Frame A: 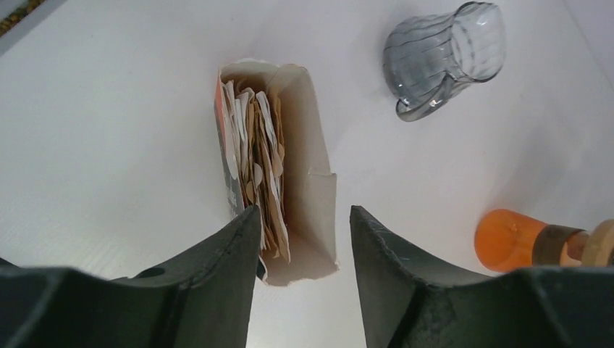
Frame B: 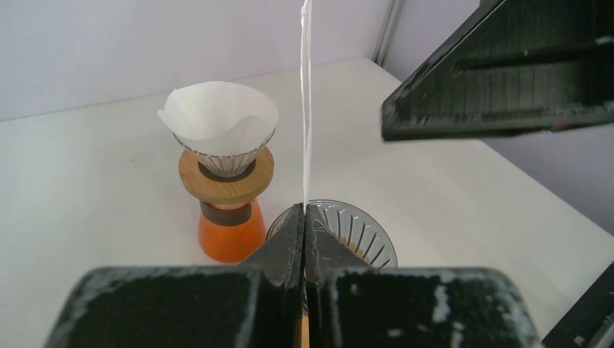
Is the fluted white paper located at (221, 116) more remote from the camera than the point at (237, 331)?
yes
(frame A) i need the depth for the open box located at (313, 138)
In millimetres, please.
around 206 mm
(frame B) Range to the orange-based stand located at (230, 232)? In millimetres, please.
around 367 mm
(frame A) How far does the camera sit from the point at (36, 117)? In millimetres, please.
around 250 mm
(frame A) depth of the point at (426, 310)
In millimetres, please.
around 54 mm
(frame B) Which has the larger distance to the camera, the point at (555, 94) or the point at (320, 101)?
the point at (320, 101)
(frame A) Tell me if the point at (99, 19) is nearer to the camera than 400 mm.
yes
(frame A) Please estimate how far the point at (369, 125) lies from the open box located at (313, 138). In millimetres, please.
around 178 mm
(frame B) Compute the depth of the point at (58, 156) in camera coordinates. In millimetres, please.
around 488 mm
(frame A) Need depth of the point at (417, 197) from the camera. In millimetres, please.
around 396 mm
